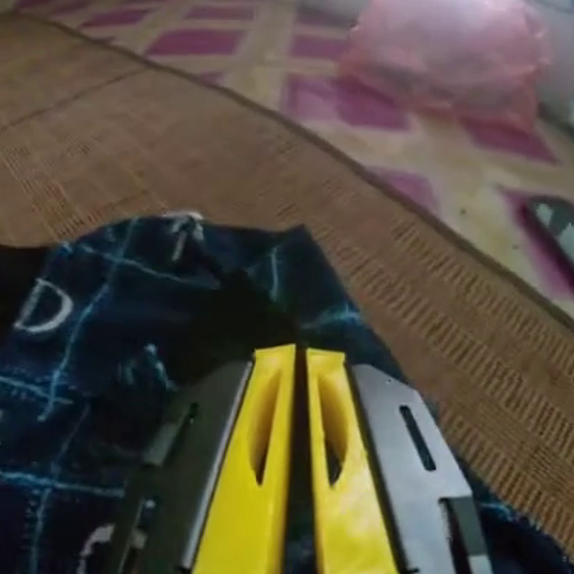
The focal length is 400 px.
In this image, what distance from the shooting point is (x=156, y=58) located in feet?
2.68

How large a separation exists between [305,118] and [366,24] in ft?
1.05

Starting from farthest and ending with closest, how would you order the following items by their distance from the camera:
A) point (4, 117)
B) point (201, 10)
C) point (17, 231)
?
point (201, 10), point (4, 117), point (17, 231)

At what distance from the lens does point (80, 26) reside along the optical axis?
1032mm

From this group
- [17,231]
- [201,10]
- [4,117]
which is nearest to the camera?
[17,231]

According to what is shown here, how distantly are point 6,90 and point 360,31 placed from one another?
0.78m

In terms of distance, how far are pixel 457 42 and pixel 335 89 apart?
0.27 m

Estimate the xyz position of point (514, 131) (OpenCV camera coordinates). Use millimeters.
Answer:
(490, -358, 769)

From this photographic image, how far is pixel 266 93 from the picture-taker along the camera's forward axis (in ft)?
2.33

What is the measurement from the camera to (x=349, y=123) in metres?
0.66

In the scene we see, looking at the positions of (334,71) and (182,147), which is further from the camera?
(334,71)

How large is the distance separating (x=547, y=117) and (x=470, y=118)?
0.33 m

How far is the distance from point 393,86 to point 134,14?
911 millimetres

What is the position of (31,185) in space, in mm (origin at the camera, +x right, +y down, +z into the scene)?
(-357, -154, 495)

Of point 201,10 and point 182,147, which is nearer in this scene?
point 182,147

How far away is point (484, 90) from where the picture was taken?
731 millimetres

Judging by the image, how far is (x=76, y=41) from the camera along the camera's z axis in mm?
917

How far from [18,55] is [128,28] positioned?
12.47 inches

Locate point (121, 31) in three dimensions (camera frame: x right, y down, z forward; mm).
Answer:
(-465, -734, 967)

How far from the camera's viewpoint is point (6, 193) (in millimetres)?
485

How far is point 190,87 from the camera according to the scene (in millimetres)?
697

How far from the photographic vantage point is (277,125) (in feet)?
2.01

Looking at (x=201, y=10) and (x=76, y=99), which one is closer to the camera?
(x=76, y=99)
